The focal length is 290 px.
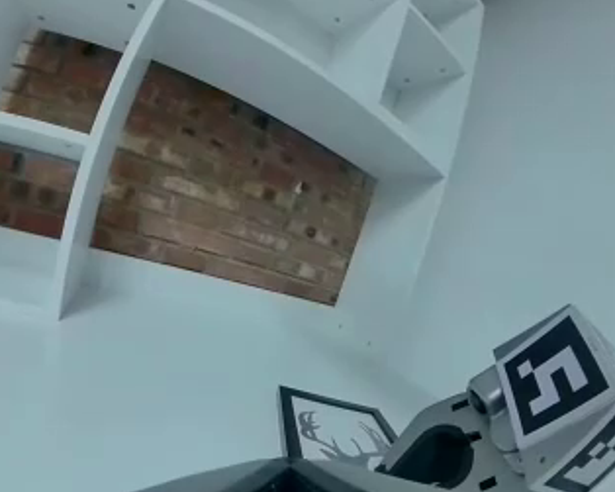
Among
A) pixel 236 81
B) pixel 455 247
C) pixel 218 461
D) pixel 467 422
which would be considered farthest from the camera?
pixel 455 247

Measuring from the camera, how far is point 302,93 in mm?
590

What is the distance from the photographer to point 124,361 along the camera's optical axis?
30.6cm

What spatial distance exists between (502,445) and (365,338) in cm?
66.9

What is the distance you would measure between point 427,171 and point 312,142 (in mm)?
344

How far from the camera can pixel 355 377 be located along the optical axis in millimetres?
542

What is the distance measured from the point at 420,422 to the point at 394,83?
99.3 cm

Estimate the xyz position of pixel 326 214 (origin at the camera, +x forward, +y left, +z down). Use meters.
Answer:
(0.954, -0.059, -0.100)

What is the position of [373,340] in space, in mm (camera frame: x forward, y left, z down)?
(765, -181, 250)

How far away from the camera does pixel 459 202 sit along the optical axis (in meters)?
0.734

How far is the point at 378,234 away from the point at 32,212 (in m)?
0.884

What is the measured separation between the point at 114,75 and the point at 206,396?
440mm

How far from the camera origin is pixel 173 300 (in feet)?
2.072

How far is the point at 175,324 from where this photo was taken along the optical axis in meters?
0.497

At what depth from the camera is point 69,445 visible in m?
0.151

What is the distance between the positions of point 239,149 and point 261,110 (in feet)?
0.416

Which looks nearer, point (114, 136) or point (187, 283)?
point (114, 136)

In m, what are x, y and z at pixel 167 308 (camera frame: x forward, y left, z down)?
(0.568, 0.291, 0.123)

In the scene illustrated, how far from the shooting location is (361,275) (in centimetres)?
87.6

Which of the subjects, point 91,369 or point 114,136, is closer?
point 91,369

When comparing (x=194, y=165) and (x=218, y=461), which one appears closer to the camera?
(x=218, y=461)

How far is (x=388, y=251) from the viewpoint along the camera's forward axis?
819 millimetres

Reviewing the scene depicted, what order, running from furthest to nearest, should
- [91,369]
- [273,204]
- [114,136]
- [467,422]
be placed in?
[273,204] > [114,136] > [91,369] > [467,422]
